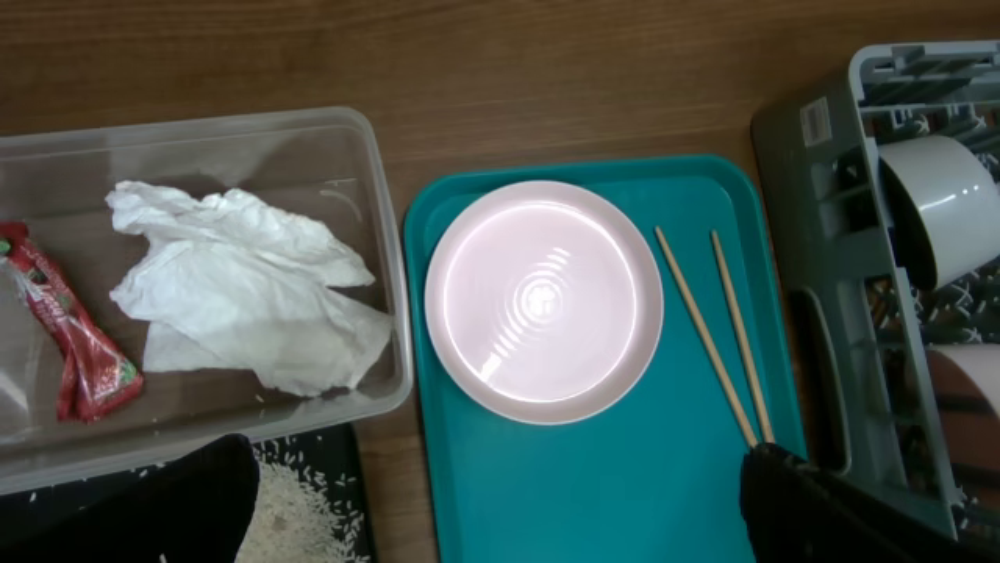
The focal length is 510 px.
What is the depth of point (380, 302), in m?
0.385
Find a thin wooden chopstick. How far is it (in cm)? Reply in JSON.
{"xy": [672, 263], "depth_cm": 43.2}
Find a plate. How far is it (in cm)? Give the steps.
Location: (542, 296)
Opposite edges: (543, 182), (543, 423)
Span in pixels = 423 - 182 = 241 px
Real span ~ 18.4 cm
Depth = focal length * real span / span in pixels = 510 * 18.4 / 241 = 38.9 cm
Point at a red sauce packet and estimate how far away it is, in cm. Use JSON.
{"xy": [102, 377], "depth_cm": 33.3}
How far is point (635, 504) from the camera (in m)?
0.399
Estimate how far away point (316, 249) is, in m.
0.371
